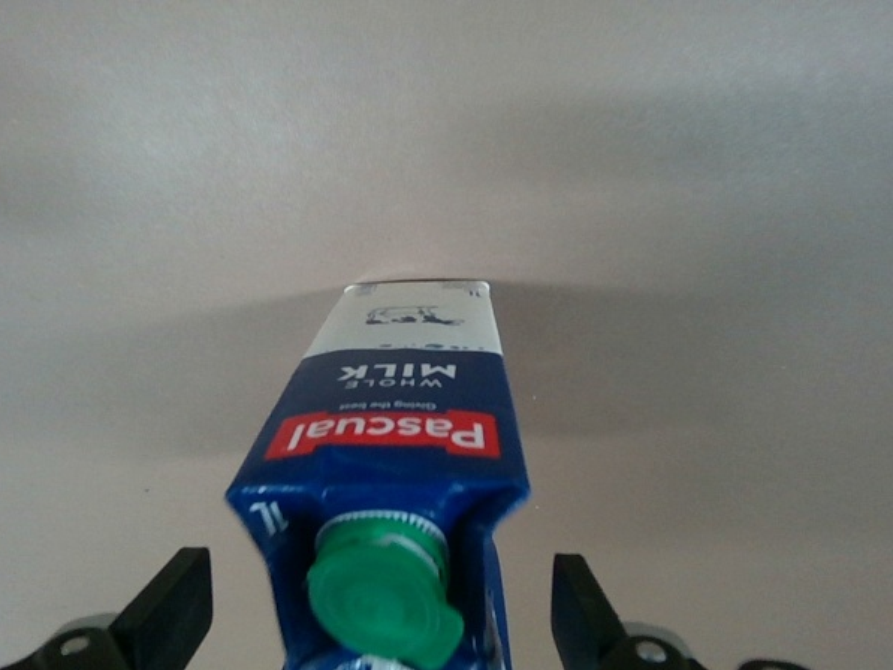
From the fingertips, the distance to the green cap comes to 2.0 inches.
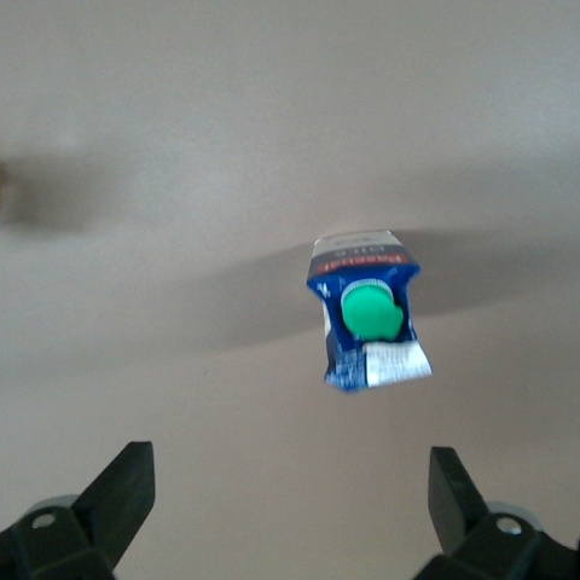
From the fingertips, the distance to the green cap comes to 5.0 inches.
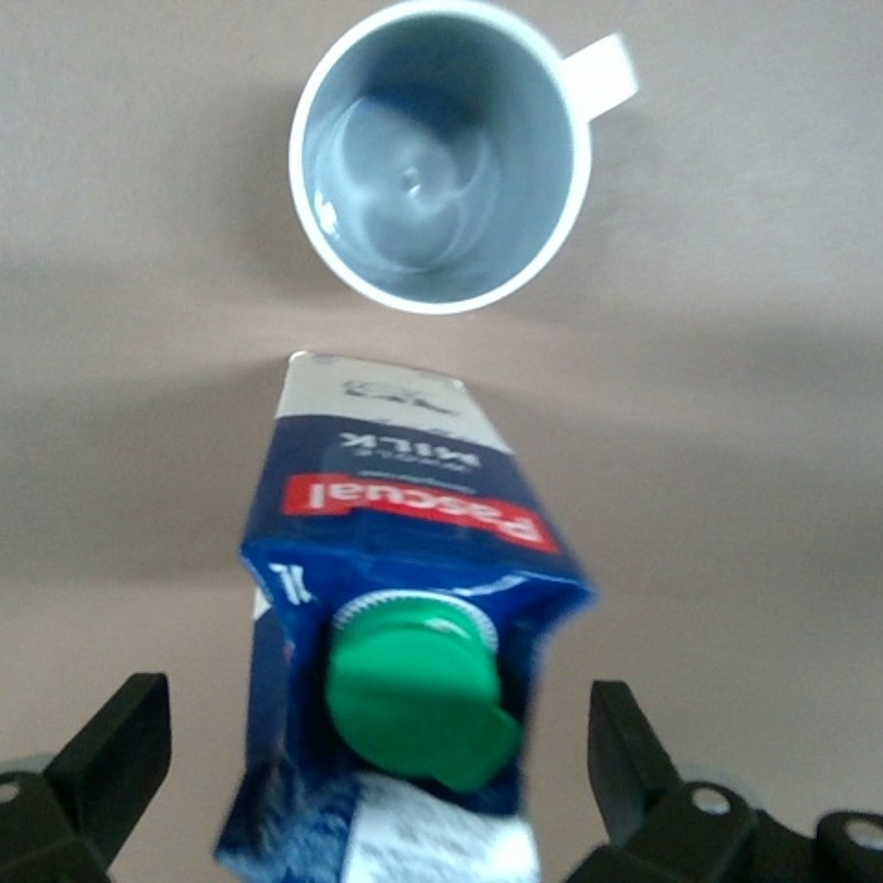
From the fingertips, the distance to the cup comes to 8.6 inches.
